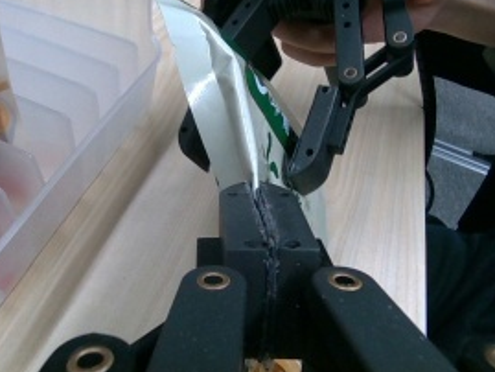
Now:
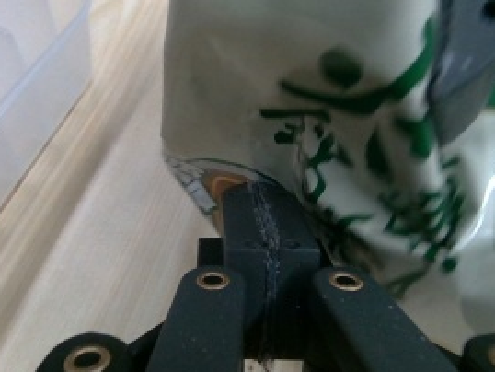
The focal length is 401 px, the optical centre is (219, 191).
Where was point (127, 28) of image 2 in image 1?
[174, 73]
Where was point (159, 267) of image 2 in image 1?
[198, 233]
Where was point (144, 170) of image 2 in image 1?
[187, 170]
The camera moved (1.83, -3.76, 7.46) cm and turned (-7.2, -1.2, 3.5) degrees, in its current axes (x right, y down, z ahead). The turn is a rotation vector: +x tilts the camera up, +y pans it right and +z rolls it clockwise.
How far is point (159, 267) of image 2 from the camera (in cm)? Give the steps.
Match in image 1: (198, 233)
Lens distortion: small
With the camera's turn undone = (198, 233) rotated by (7.2, 1.2, -3.5) degrees = (208, 183)
Shift in y = 183 - 267 = -84 px
Pixels from centre = 183 - 191 = -8 px
Depth = (focal length * move down - pixels from centre * move ahead) / shift = (401 * (-3.76) - (-8) * 7.46) / (-84) = (-1507.76 - (-59.68)) / (-84) = -1448.08 / (-84) = 17.2 cm
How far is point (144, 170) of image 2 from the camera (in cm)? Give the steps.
Match in image 1: (187, 170)
Lens distortion: small
With the camera's turn undone = (187, 170) rotated by (7.2, 1.2, -3.5) degrees = (192, 121)
Shift in y = 121 - 170 = -49 px
Pixels from centre = 121 - 191 = -70 px
Depth = (focal length * move down - pixels from centre * move ahead) / shift = (401 * (-3.76) - (-70) * 7.46) / (-49) = (-1507.76 - (-522.2)) / (-49) = -985.56 / (-49) = 20.1 cm
